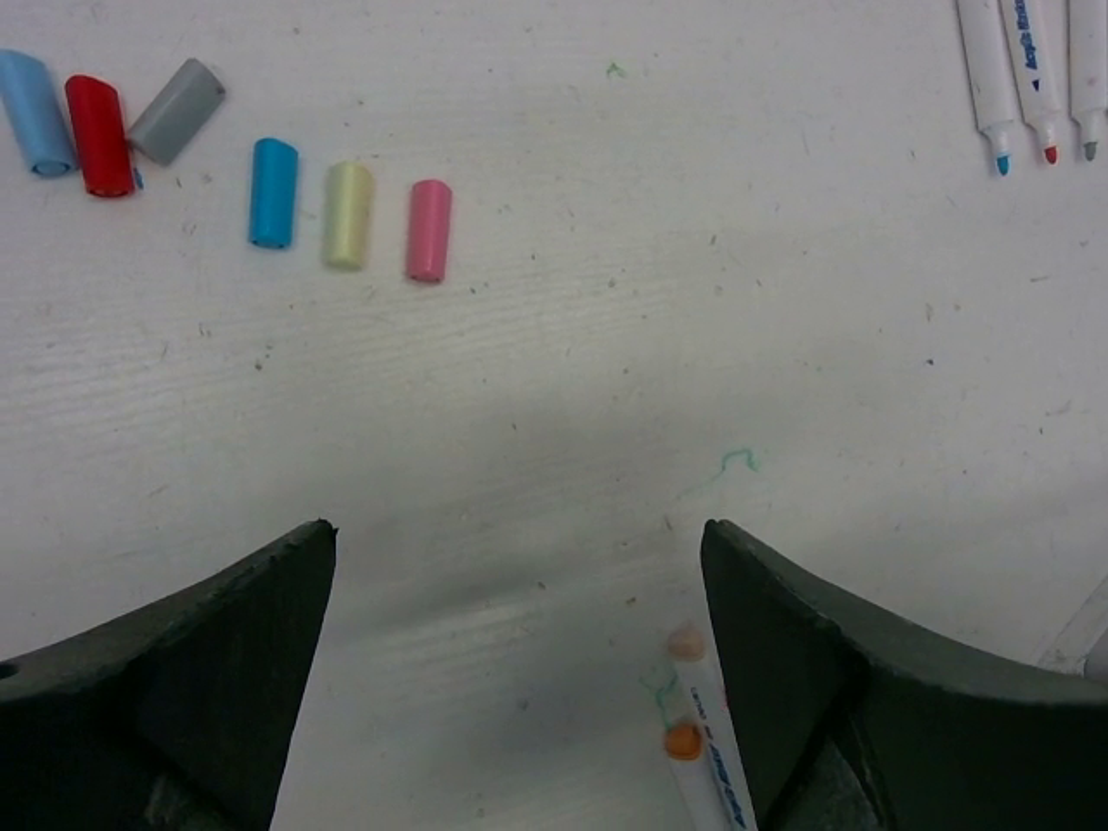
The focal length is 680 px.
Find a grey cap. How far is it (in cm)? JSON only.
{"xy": [194, 94], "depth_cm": 19.3}
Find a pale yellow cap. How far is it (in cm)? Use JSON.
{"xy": [348, 177], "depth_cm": 20.6}
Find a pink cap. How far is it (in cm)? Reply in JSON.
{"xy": [428, 224], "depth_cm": 21.3}
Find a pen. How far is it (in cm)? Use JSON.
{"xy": [987, 56], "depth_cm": 28.0}
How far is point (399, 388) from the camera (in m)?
0.216
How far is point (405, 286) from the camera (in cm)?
21.7
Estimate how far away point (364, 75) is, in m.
0.214
